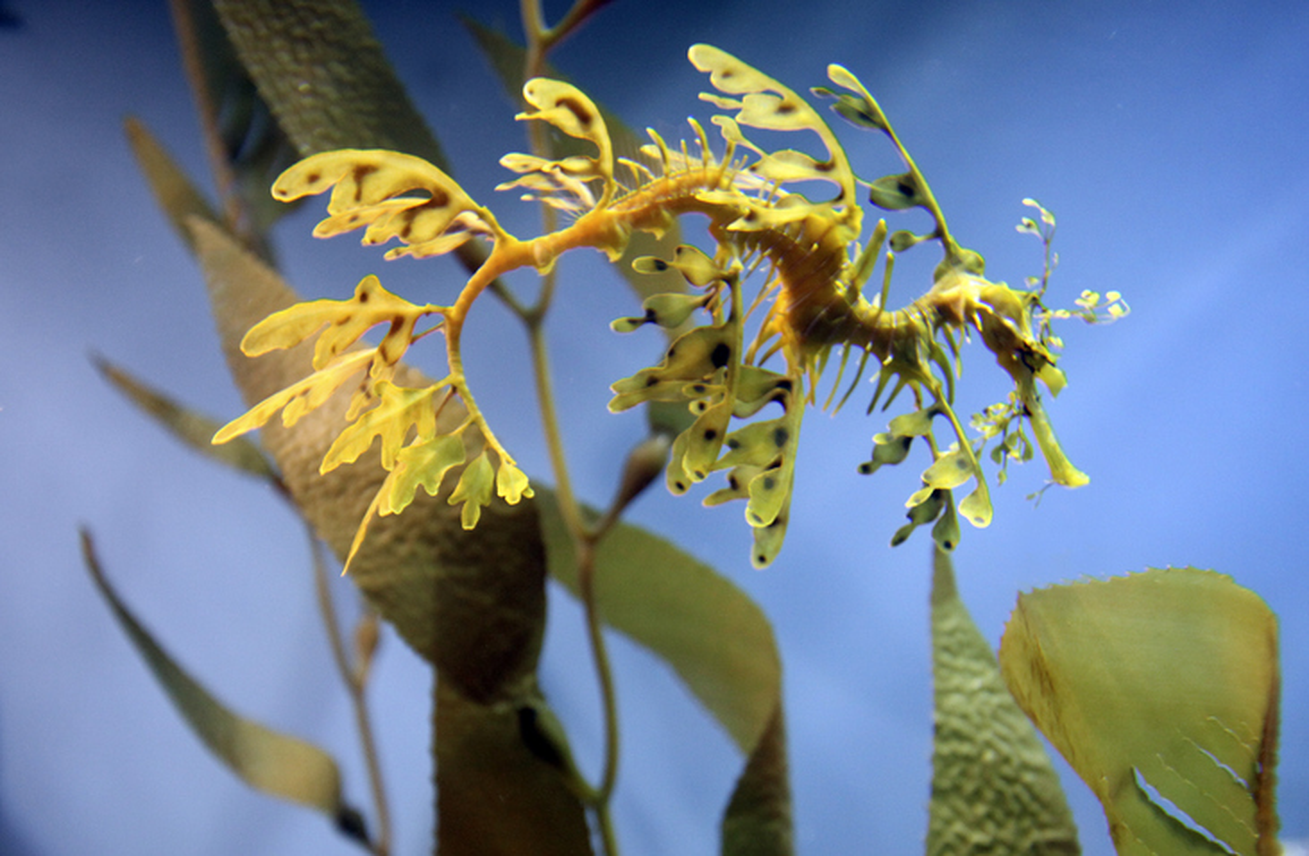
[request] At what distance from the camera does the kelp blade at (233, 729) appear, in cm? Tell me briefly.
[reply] Depth: 28.1 cm.
